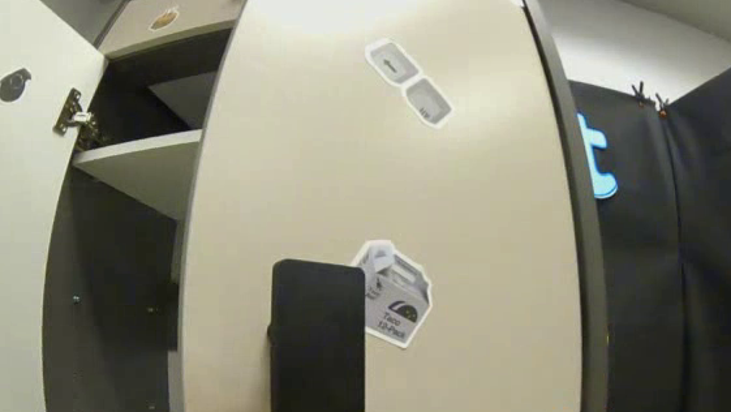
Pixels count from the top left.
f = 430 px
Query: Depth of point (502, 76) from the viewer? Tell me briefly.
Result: Somewhere near 0.312 metres.
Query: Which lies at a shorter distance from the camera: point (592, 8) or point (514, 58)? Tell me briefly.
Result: Pretty sure it's point (514, 58).
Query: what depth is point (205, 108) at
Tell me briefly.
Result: Looks like 0.606 metres.
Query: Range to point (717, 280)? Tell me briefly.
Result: The camera is 0.681 metres from point (717, 280).
